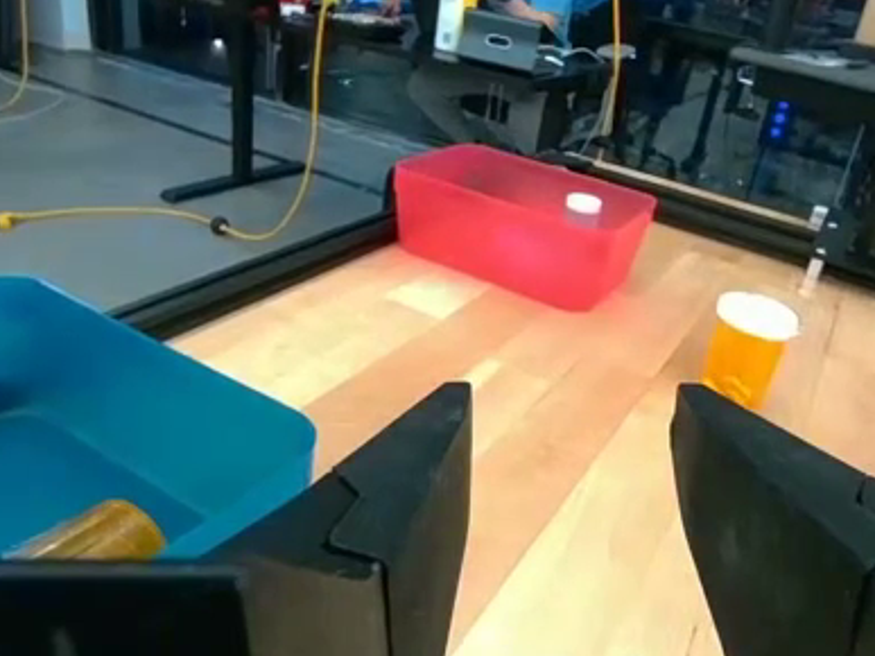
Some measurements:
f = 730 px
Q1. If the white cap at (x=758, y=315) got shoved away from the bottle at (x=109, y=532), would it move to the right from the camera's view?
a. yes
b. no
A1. a

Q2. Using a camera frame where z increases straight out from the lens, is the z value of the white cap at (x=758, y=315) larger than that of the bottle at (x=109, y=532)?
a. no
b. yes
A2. b

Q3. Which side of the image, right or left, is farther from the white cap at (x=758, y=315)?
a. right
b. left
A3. b

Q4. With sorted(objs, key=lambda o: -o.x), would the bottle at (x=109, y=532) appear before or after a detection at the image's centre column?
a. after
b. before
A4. a

